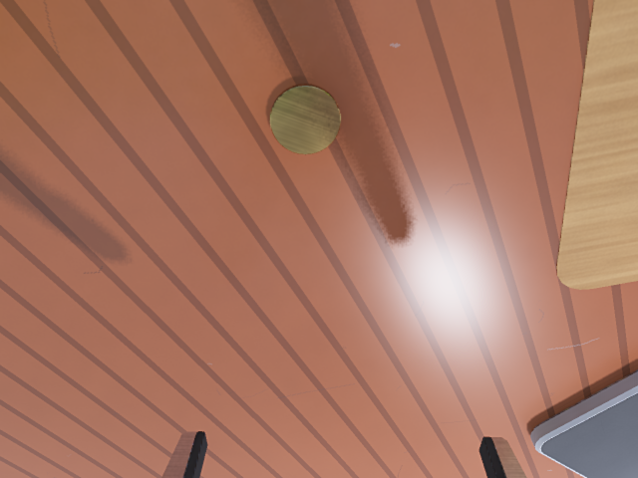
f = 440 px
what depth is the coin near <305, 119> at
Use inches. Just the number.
4.5
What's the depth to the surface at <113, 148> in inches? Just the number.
4.7
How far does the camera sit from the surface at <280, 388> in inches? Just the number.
7.2
